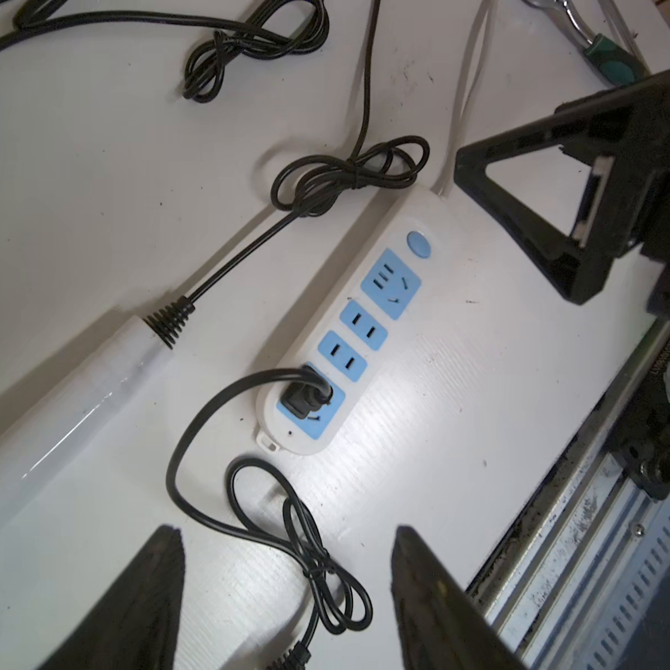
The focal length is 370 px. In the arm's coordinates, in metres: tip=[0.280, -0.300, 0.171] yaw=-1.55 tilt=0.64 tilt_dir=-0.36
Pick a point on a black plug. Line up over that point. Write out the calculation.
Black plug: pixel (305, 398)
Where the gripper would land: (225, 445)
Offset right in the picture ≈ 0.043 m
Offset up in the picture ≈ 0.028 m
Picture right, in the arm's axes = (cos(yaw), sin(yaw)) = (cos(-1.55), sin(-1.55)) = (0.021, -1.000)
Picture up, in the arm's axes = (-sin(yaw), cos(yaw)) = (1.000, 0.021)
Move = offset right × picture right + offset up × picture up = 0.043 × (0.021, -1.000) + 0.028 × (1.000, 0.021) = (0.029, -0.042) m
Target = tip + move = (0.280, -0.300) + (0.029, -0.042) = (0.309, -0.342) m
Distance to move = √(0.029² + (-0.042)²) = 0.051 m
Lined up before moving (within 0.02 m)? 0.051 ≥ 0.02, so no
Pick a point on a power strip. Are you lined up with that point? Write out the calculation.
Power strip: pixel (361, 324)
Where the gripper would land: (225, 445)
Offset right in the picture ≈ 0.083 m
Offset up in the picture ≈ 0.071 m
Picture right, in the arm's axes = (cos(yaw), sin(yaw)) = (cos(-1.55), sin(-1.55)) = (0.021, -1.000)
Picture up, in the arm's axes = (-sin(yaw), cos(yaw)) = (1.000, 0.021)
Move = offset right × picture right + offset up × picture up = 0.083 × (0.021, -1.000) + 0.071 × (1.000, 0.021) = (0.073, -0.082) m
Target = tip + move = (0.280, -0.300) + (0.073, -0.082) = (0.353, -0.382) m
Distance to move = √(0.073² + (-0.082)²) = 0.110 m
Lined up (within 0.02 m)? 0.110 ≥ 0.02, so no
